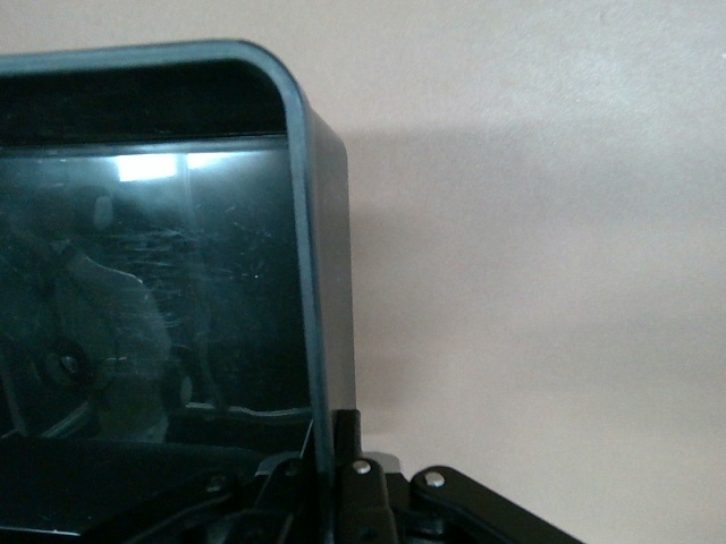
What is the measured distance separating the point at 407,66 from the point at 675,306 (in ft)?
0.58

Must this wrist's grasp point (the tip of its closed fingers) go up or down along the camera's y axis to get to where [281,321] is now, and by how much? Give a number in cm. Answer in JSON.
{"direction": "up", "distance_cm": 3.8}

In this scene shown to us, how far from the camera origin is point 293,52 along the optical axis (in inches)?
8.09

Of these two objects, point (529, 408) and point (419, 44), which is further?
point (529, 408)

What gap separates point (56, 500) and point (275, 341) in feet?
0.40

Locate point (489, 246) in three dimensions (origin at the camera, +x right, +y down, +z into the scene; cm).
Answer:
(6.1, -1.4, 21.8)

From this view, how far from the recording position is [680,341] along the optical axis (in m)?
0.22

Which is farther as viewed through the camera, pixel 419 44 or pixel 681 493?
pixel 681 493

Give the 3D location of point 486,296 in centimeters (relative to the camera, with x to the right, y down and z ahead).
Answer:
(6.1, 1.2, 22.4)

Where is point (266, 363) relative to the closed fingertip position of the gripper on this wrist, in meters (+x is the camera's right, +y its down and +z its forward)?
(-0.037, -0.017, 0.044)

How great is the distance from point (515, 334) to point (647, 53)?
142 mm

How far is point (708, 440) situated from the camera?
230 millimetres

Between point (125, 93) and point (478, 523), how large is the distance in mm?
129

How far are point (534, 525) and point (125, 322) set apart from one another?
0.19m

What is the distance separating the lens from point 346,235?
152 mm

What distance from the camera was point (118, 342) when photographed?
21.2 centimetres

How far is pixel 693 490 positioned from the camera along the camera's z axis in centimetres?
23.7

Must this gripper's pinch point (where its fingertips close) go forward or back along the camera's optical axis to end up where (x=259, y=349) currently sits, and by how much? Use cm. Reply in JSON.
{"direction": "forward", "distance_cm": 4.3}

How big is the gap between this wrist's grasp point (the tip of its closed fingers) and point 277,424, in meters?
0.06

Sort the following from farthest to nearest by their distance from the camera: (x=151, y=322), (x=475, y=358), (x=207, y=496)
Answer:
(x=475, y=358) > (x=151, y=322) > (x=207, y=496)

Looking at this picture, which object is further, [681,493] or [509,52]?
[681,493]

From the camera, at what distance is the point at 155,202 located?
0.628 ft

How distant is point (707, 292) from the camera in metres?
0.21

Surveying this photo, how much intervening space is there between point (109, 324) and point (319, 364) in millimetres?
154

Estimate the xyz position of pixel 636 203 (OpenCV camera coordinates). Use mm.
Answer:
(129, -33, 207)

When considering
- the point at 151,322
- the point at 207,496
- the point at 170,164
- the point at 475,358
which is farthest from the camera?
the point at 475,358

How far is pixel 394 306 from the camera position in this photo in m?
0.23
